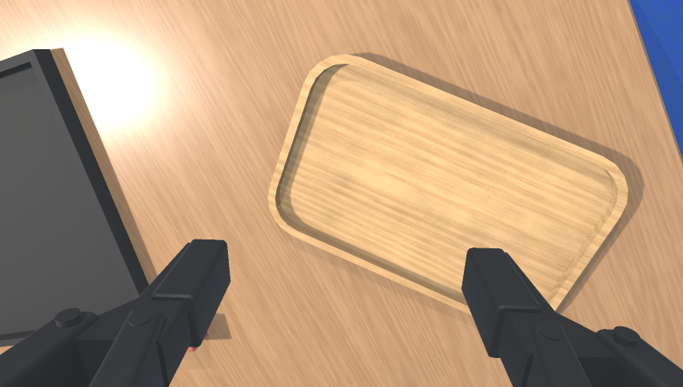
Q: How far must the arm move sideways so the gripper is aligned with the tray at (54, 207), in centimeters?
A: 26.5 cm to the left
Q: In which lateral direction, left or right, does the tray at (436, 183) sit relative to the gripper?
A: right
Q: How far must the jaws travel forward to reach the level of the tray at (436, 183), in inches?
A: about 7.0 in
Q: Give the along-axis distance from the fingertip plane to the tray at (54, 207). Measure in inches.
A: about 9.1 in
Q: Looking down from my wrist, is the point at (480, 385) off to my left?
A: no
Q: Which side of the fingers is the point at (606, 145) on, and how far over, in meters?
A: 0.168 m to the right
